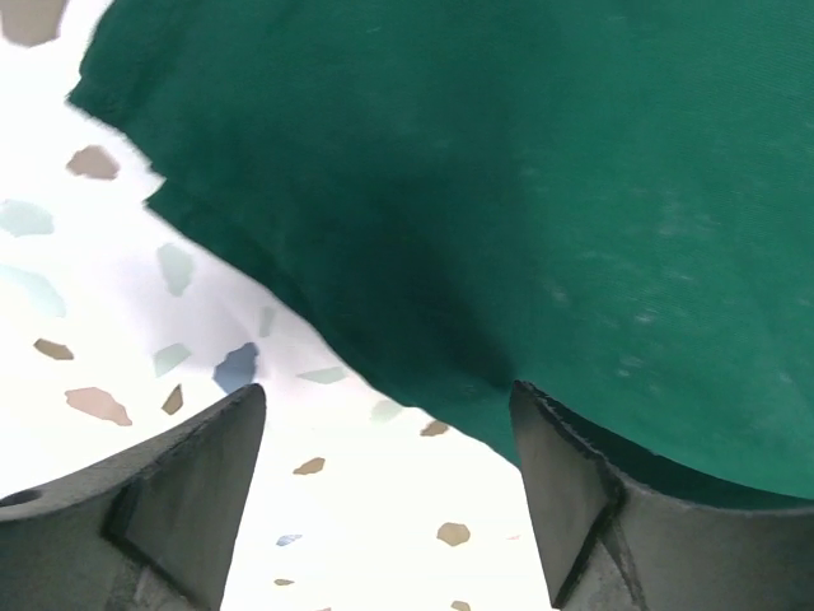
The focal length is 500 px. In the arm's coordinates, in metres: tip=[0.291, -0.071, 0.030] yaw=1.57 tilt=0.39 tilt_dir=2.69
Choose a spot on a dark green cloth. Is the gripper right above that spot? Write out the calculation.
Dark green cloth: pixel (550, 194)
Going straight down, the gripper lands at: (381, 362)
Error right in the picture ~ 0.050 m
Error up in the picture ~ 0.054 m
Picture right, in the arm's axes = (cos(yaw), sin(yaw)) = (cos(1.57), sin(1.57)) = (0.001, 1.000)
Picture up, in the arm's axes = (-sin(yaw), cos(yaw)) = (-1.000, 0.001)
Move = error right * picture right + error up * picture up = 0.050 * (0.001, 1.000) + 0.054 * (-1.000, 0.001) = (-0.054, 0.050) m
Goal = tip + move = (0.291, -0.071) + (-0.054, 0.050) = (0.237, -0.021) m
Distance to move = sqrt((-0.054)**2 + 0.050**2) = 0.074 m
Lined up (within 0.02 m)? 0.074 >= 0.02, so no
